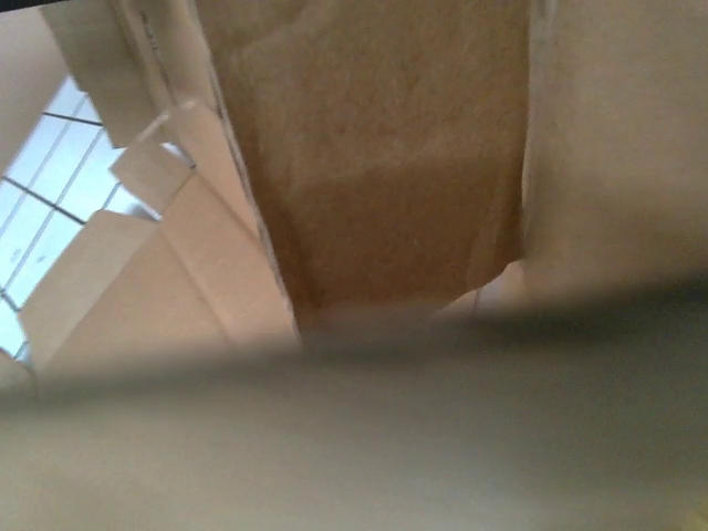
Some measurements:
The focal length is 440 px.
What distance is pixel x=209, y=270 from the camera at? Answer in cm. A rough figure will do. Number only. 28
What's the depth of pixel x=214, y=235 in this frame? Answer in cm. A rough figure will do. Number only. 29
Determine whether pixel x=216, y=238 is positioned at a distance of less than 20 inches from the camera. Yes
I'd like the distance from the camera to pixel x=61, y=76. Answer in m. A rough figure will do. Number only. 0.61
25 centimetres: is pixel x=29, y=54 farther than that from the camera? Yes
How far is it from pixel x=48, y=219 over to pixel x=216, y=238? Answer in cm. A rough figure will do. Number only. 28
